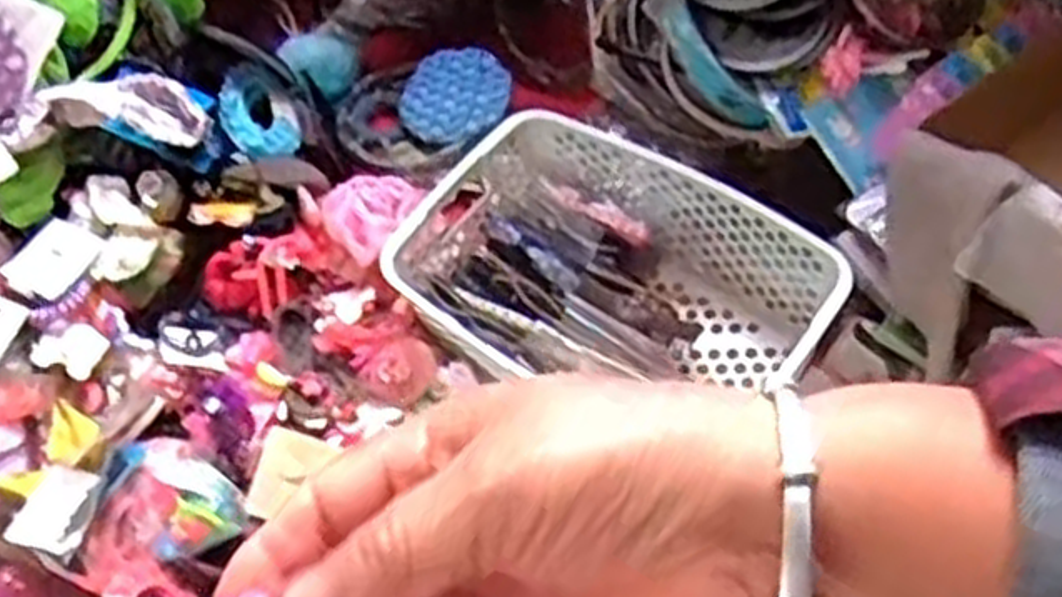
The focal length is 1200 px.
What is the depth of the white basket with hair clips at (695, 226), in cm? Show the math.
Endpoints: (433, 187), (804, 373)
Real size ≈ 30.3 cm
Size in the image = sqrt((804 - 433)^2 + (373 - 187)^2) = 415 px
Depth = focal length * real size / size in the image = 1200 * 30.3 / 415 = 87.6 cm
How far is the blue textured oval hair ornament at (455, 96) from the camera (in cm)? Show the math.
Endpoints: (399, 98), (510, 98)
Real size ≈ 9.7 cm
Size in the image = 510 - 399 = 111 px
Depth = focal length * real size / size in the image = 1200 * 9.7 / 111 = 104.9 cm
